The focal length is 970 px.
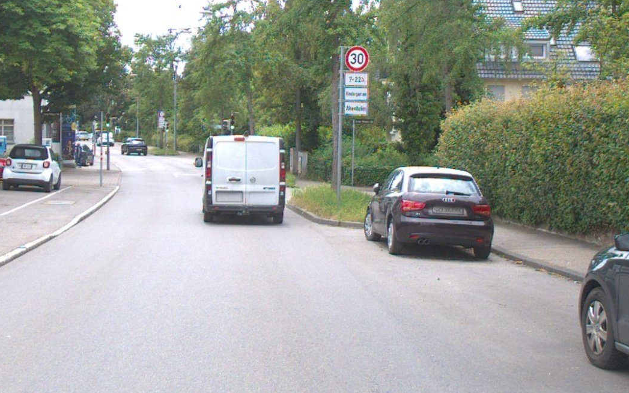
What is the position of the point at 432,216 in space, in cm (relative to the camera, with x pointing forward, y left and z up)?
(1571, -189, -30)

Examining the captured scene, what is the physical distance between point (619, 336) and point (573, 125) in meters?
10.9

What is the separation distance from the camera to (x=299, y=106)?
5398 cm

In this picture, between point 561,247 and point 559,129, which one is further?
point 559,129

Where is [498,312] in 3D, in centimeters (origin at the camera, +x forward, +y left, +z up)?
(1002, -187, -112)

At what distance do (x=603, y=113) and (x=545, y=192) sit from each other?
3.00 metres

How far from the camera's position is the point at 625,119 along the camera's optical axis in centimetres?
1562

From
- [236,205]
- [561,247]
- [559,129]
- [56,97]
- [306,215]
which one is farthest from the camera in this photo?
[56,97]

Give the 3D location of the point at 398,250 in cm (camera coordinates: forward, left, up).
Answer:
(1601, -136, -83)

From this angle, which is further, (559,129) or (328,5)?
(328,5)

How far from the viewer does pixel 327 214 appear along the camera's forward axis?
2311 centimetres

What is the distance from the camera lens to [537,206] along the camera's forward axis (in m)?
20.1

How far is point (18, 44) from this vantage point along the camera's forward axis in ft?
120

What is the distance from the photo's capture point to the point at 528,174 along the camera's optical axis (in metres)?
20.1

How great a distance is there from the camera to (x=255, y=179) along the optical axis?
21241 millimetres

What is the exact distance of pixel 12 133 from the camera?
6373 centimetres

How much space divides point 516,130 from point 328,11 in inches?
361

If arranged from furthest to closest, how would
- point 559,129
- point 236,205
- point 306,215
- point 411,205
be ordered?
point 306,215 → point 236,205 → point 559,129 → point 411,205

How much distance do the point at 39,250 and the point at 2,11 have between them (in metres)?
28.2

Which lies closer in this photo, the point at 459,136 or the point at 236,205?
the point at 236,205

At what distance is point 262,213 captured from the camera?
2159 centimetres

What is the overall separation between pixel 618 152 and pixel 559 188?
9.65ft

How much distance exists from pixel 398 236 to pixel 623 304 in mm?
8862
